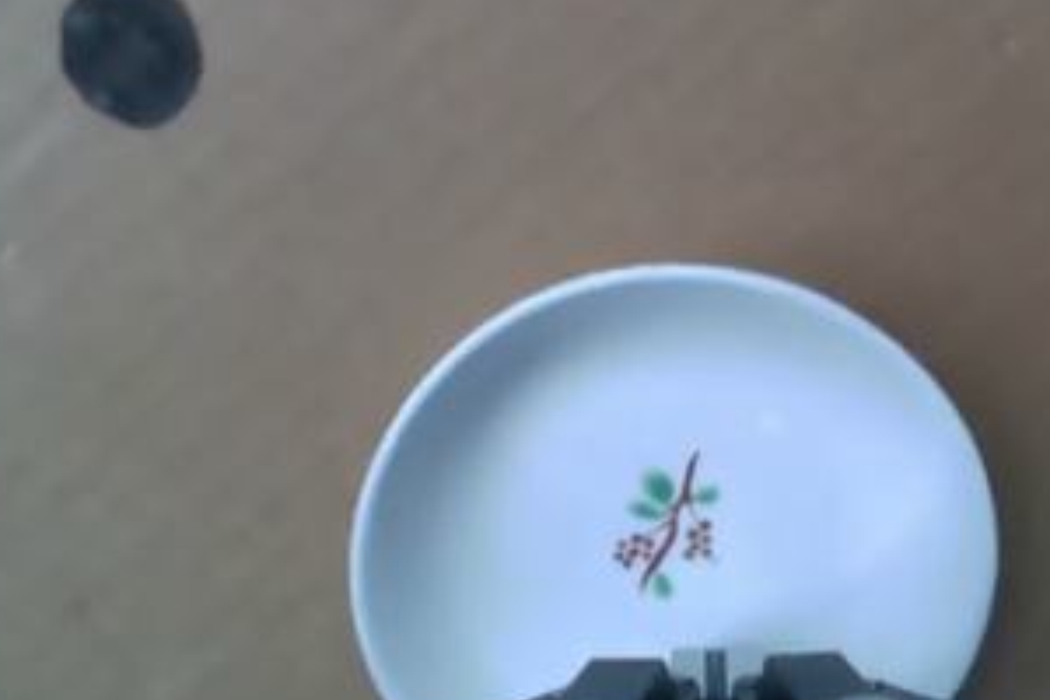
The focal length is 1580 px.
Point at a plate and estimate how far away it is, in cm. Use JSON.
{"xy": [677, 470], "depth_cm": 24.1}
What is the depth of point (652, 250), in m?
0.254
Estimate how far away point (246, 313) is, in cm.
25.2
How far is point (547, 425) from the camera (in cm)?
23.8
